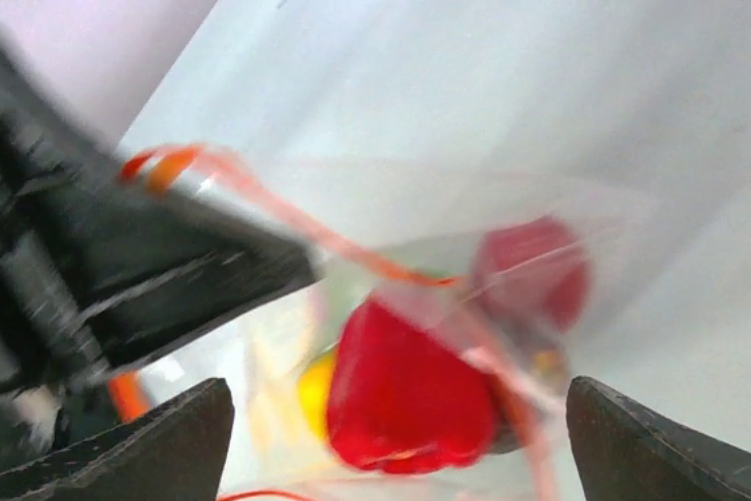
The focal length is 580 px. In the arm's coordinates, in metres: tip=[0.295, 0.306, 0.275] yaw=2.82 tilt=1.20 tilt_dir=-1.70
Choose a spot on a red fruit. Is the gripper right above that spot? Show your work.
Red fruit: at (531, 274)
Going straight down, the gripper lands at: (571, 447)
Offset right in the picture ≈ -0.018 m
Offset up in the picture ≈ 0.120 m
Picture right, in the arm's axes = (cos(yaw), sin(yaw)) = (cos(2.82), sin(2.82)) = (-0.949, 0.316)
Picture up, in the arm's axes = (-sin(yaw), cos(yaw)) = (-0.316, -0.949)
Move = offset right × picture right + offset up × picture up = -0.018 × (-0.949, 0.316) + 0.120 × (-0.316, -0.949) = (-0.021, -0.120) m
New position = tip + move = (0.295, 0.306) + (-0.021, -0.120) = (0.274, 0.186) m
Length of the move = √((-0.021)² + (-0.120)²) = 0.122 m
Lined up (within 0.02 m)? 0.122 ≥ 0.02, so no
